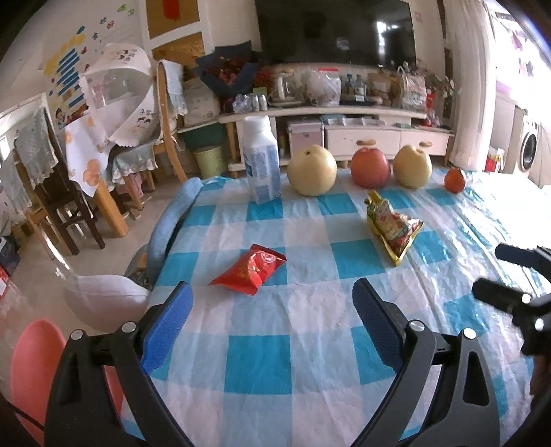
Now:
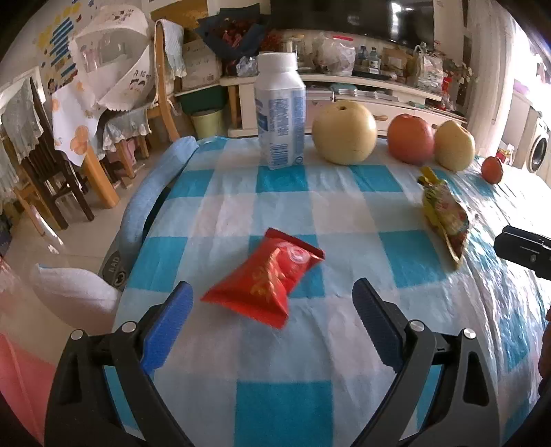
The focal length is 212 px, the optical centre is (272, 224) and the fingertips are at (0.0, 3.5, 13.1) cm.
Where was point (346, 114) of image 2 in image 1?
[310, 158]
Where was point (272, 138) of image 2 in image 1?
[256, 181]
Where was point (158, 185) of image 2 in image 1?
[175, 216]
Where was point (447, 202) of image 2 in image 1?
[385, 215]
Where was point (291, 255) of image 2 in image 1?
[263, 257]
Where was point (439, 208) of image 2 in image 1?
[378, 220]
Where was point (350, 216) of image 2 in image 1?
[311, 234]
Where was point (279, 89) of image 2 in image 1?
[258, 146]
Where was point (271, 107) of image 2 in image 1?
[253, 159]
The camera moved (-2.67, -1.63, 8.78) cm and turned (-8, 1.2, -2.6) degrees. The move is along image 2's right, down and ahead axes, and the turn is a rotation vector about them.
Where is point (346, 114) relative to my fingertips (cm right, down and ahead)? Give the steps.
Same point in image 1: (310, 158)
Lens distortion: too large to triangulate
Estimated depth ≈ 20.3 cm
Right of the camera ≈ 8.4 cm
Down from the camera ≈ -12.4 cm
From the fingertips = (right, down, depth) - fingertips = (8.4, -12.4, 20.3) - (0.0, 3.5, 13.1) = (8.4, -15.9, 7.2) cm
Would the fingertips close on that exact spot? no
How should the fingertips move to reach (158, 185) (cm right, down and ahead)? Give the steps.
Same point in image 1: (175, 216)
Lens distortion: too large to triangulate
Estimated depth ≈ 23.2 cm
Right of the camera ≈ -14.2 cm
Down from the camera ≈ -4.9 cm
From the fingertips = (right, down, depth) - fingertips = (-14.2, -4.9, 23.2) - (0.0, 3.5, 13.1) = (-14.2, -8.4, 10.1) cm
Would the fingertips close on that exact spot? no
